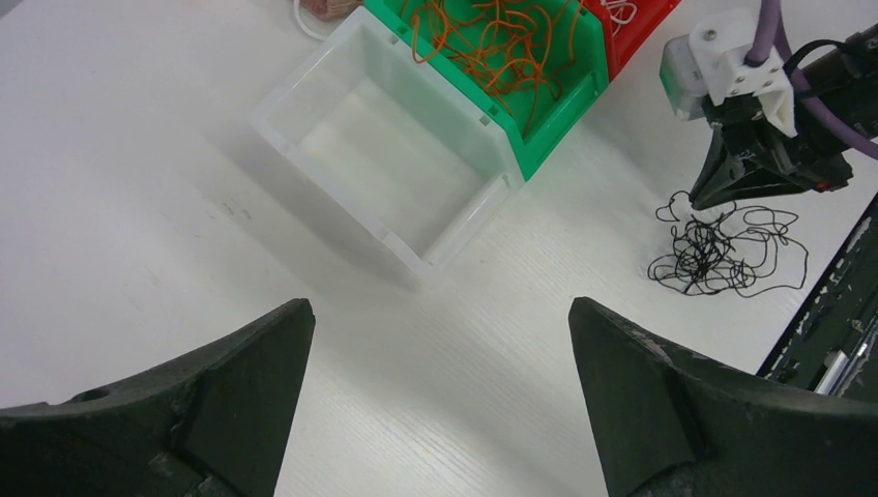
If a pan meant to centre the red tray at [623, 44] went the wrong way, which edge of the view would the red tray at [623, 44] drift toward, right or left? Format: JSON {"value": "right"}
Does dragging the red tray at [623, 44] rightward take it away from the middle of the image? Format: JSON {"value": "yes"}
